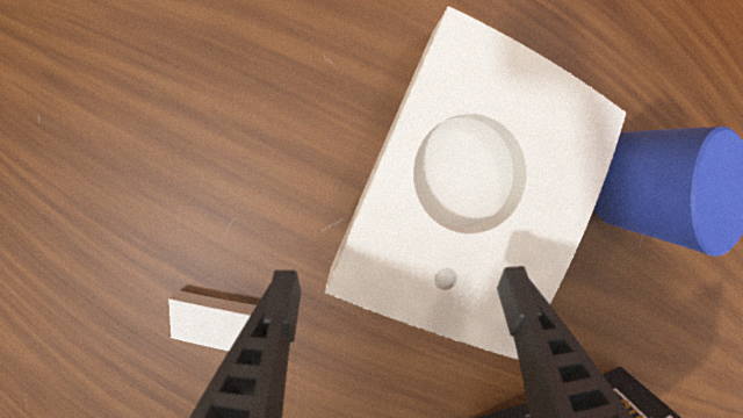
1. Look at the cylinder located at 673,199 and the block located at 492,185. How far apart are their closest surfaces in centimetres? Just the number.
1
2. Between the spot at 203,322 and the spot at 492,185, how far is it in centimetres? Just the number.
14
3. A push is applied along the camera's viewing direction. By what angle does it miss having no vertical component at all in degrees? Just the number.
82
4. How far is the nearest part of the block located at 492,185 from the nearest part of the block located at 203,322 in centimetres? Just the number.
3
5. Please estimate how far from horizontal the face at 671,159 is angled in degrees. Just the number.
90
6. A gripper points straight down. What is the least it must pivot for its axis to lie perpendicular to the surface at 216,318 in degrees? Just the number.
0
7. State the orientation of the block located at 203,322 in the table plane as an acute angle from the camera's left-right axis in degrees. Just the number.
8
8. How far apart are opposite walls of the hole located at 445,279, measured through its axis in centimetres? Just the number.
1
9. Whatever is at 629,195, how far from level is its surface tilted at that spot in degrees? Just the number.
90
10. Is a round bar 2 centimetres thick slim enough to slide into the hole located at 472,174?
Yes
